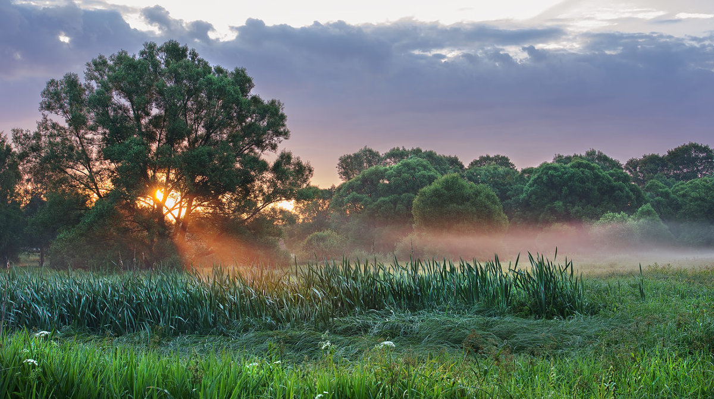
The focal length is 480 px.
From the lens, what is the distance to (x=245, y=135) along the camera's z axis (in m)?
25.6

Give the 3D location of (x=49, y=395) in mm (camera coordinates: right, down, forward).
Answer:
(-2266, 1445, 3525)

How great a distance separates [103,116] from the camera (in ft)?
77.7

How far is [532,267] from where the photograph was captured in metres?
8.26

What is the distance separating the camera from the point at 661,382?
12.9ft

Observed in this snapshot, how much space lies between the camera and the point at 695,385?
3.88 m

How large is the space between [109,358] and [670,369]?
15.9ft

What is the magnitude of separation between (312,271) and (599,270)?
11.4 metres

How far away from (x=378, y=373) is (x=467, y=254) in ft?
87.1

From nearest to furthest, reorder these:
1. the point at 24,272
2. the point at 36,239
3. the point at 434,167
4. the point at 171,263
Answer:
1. the point at 24,272
2. the point at 171,263
3. the point at 36,239
4. the point at 434,167

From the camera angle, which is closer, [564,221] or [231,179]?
[231,179]

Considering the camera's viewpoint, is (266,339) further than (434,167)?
No

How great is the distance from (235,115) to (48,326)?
18.4 m

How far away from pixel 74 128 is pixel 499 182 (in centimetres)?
3494

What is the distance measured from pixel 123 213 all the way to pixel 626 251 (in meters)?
28.2

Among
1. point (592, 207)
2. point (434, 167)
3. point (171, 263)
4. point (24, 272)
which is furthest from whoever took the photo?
point (434, 167)

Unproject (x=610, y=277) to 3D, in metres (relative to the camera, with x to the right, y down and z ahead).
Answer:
(6.83, 2.12, 12.91)

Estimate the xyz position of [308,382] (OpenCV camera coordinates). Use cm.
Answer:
(-35, 130, 341)

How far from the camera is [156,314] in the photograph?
309 inches

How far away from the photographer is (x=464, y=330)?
6109mm

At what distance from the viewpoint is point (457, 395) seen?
10.9 feet

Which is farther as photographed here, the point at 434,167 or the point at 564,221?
the point at 434,167

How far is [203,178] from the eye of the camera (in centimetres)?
2398
